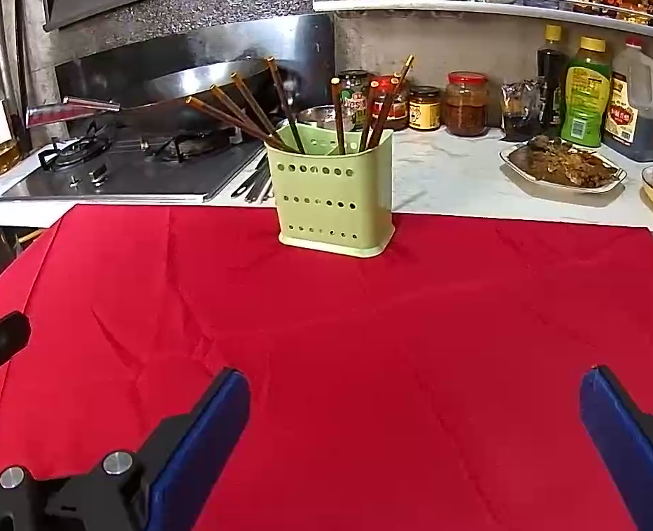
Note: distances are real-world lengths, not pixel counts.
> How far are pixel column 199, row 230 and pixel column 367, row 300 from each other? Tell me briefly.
roughly 29.2 cm
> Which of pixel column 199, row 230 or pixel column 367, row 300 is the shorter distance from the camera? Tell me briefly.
Pixel column 367, row 300, it seems.
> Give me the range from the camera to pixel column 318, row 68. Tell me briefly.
Approximately 91.6 cm.
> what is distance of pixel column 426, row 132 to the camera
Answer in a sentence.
It's roughly 87.9 cm from the lens.
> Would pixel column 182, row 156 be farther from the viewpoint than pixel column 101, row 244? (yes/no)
Yes
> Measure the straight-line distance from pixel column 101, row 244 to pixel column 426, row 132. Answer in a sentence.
The distance is about 67.5 cm.
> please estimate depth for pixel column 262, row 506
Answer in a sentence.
I'd say 27.8 cm.
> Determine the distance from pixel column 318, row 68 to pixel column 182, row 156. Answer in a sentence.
They're about 36.8 cm apart.
